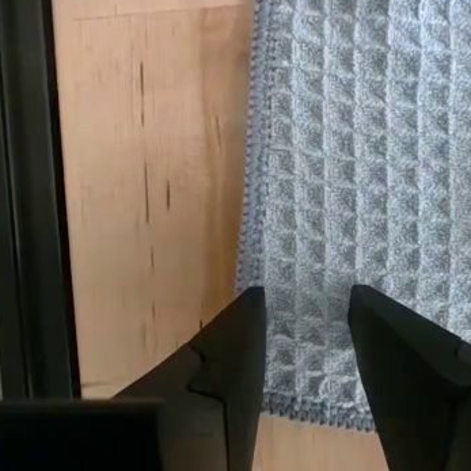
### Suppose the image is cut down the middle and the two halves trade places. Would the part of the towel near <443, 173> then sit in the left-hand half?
Yes.

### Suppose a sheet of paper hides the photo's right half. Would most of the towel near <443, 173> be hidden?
Yes.

